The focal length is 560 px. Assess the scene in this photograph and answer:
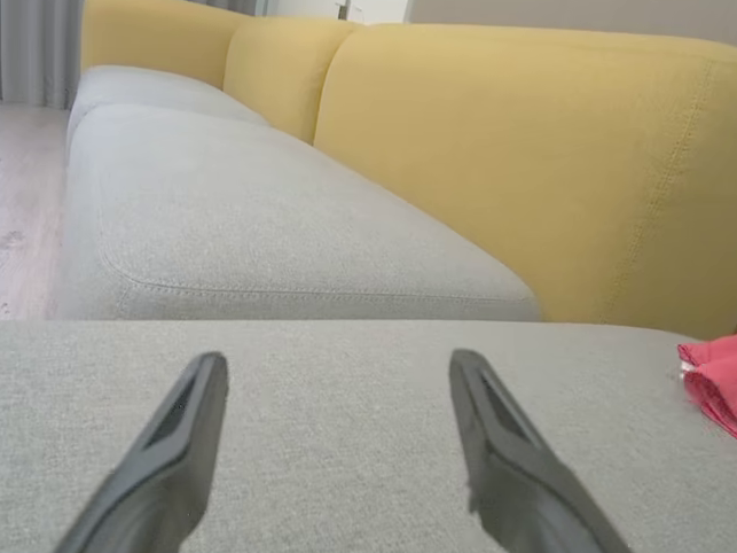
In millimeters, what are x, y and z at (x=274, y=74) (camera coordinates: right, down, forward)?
(-316, -675, 1910)

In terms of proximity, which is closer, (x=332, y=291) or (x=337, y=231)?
(x=332, y=291)

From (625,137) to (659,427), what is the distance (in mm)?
469

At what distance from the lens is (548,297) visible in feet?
2.58

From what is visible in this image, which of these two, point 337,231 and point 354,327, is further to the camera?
point 337,231

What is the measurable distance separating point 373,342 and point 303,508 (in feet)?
0.60

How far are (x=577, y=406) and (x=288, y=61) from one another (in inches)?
66.33

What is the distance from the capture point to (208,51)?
2.49 metres

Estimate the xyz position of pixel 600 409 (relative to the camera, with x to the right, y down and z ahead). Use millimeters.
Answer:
(143, 82, 348)

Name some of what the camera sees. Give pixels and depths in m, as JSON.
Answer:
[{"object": "yellow backrest", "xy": [564, 150], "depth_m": 0.785}]

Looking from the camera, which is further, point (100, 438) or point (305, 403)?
point (305, 403)

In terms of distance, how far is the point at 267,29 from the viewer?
2.08 metres

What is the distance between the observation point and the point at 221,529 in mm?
188

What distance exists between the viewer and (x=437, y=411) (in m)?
0.30

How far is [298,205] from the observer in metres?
0.72

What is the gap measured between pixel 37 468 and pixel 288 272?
0.38 metres

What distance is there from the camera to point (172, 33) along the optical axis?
2.42m

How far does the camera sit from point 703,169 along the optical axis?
0.67 m
